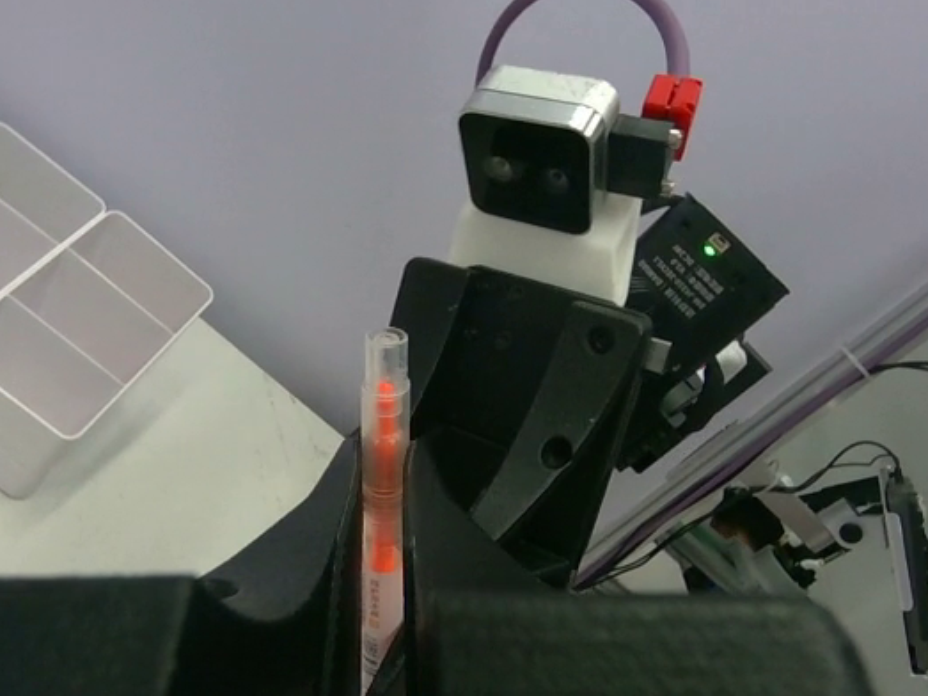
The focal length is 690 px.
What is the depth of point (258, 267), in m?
0.76
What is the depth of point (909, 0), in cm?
58.7
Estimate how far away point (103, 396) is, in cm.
45.8
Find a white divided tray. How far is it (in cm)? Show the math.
Pixel: (23, 379)
Edges: (0, 299), (111, 404)
Apparent span = √((111 - 0)² + (404 - 299)²) = 153 px
Actual span ≈ 9.4 cm
Distance from the camera = focal length · actual span / apparent span = 690 · 9.4 / 153 = 42.4 cm
